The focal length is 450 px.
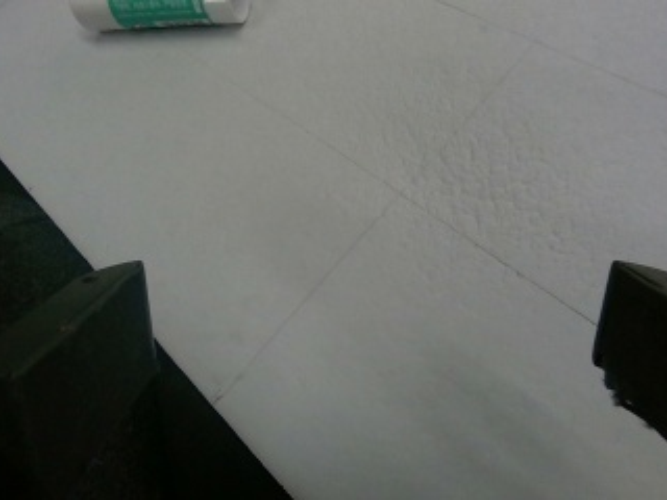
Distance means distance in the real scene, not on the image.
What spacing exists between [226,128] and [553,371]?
17.2 cm

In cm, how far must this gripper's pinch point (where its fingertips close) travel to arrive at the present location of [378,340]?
5.9

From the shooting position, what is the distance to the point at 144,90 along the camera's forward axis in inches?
9.36

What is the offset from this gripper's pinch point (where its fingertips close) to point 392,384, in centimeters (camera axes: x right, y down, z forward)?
(1.2, 4.0, 4.5)

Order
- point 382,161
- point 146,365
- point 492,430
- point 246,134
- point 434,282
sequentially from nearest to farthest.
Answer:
point 146,365 < point 492,430 < point 434,282 < point 382,161 < point 246,134

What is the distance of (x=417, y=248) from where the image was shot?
0.174m

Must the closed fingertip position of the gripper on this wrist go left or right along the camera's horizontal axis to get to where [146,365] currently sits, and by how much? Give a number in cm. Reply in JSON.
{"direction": "left", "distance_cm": 4.5}

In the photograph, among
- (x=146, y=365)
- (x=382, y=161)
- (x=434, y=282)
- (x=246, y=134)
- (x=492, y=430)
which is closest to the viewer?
(x=146, y=365)

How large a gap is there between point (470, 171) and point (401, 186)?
28 mm

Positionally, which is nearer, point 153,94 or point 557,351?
point 557,351

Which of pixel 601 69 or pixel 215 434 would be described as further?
pixel 601 69

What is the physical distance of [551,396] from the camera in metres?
0.146

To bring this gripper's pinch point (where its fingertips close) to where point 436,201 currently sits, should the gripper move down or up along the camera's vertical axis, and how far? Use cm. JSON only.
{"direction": "up", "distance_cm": 2.6}

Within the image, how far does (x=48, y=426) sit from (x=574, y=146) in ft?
0.610

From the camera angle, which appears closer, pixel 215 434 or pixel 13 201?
pixel 215 434

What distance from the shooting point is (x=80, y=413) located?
66 millimetres

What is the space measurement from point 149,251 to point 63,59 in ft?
0.491

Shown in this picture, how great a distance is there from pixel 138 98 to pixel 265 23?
0.255ft

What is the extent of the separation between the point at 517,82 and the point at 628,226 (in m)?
0.075

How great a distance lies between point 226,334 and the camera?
0.177m

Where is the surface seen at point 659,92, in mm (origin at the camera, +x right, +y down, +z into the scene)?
(127, -61, 176)

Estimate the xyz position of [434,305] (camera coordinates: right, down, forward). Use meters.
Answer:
(0.037, 0.020, 0.164)

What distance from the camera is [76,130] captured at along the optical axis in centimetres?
23.8

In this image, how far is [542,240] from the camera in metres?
0.165

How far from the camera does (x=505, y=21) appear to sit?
0.671 ft

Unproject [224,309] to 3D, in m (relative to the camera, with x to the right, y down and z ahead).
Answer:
(-0.044, 0.024, 0.182)

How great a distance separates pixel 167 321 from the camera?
18.5 cm
